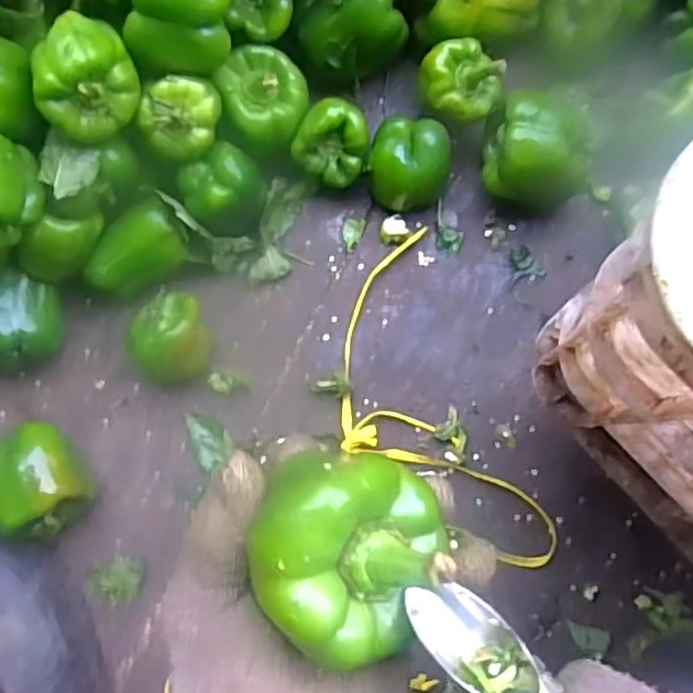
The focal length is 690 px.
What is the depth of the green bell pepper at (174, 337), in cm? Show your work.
Endpoints: (169, 290), (169, 384)
Actual span: about 7.8 cm
Apparent span = 384 - 290 = 94 px
Depth = focal length * actual span / apparent span = 690 * 7.8 / 94 = 57.3 cm
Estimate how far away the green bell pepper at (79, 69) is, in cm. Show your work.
Endpoints: (81, 14), (81, 143)
Actual span: about 9.2 cm
Apparent span = 143 - 14 = 129 px
Depth = focal length * actual span / apparent span = 690 * 9.2 / 129 = 49.2 cm
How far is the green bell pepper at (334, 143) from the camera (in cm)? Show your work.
Endpoints: (329, 97), (329, 187)
Actual span: about 7.7 cm
Apparent span = 187 - 97 = 90 px
Depth = focal length * actual span / apparent span = 690 * 7.7 / 90 = 59.0 cm
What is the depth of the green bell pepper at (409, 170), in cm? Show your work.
Endpoints: (407, 117), (407, 212)
Actual span: about 8.0 cm
Apparent span = 212 - 117 = 95 px
Depth = focal length * actual span / apparent span = 690 * 8.0 / 95 = 58.1 cm
